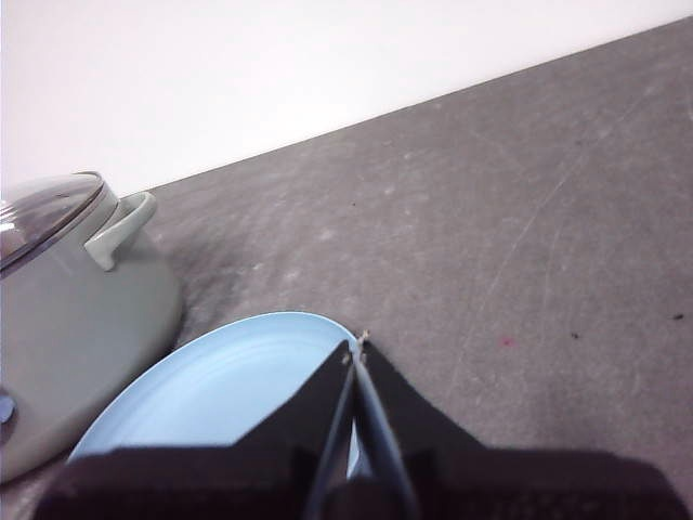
With 12 o'clock as straight ahead, which is closer to the direction of the lid at pixel <37, 208> for a viewer in front of the camera looking back at it: 9 o'clock or 3 o'clock?
3 o'clock.
Suppose a toy car drives from the light-blue plate at pixel <210, 390> straight to the photo's left side. Does it have to cross the middle of the photo?
No.
To push the light-blue plate at pixel <210, 390> aside, should the gripper travel along the left or right part of the frame?
Left.
